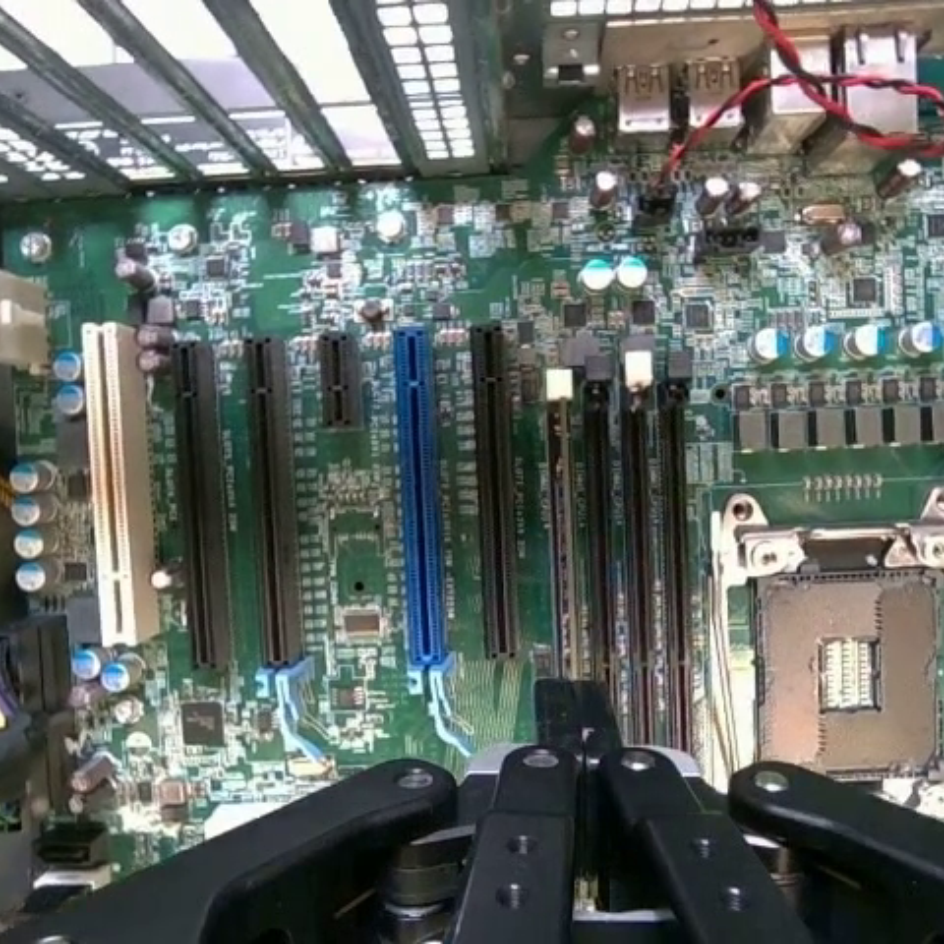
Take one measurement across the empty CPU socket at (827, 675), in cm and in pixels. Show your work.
Actual span ≈ 4.8 cm
Opposite edges: (764, 675), (937, 675)
Span in pixels = 937 - 764 = 173 px
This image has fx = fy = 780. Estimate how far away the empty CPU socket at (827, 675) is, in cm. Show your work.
Distance = focal length · actual span / span in pixels = 780 · 4.8 / 173 = 21.6 cm
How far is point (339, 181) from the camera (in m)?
0.21
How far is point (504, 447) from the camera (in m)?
0.21
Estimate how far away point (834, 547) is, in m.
0.21
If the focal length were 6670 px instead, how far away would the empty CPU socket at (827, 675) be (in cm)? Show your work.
Distance = focal length · actual span / span in pixels = 6670 · 4.8 / 173 = 185.1 cm
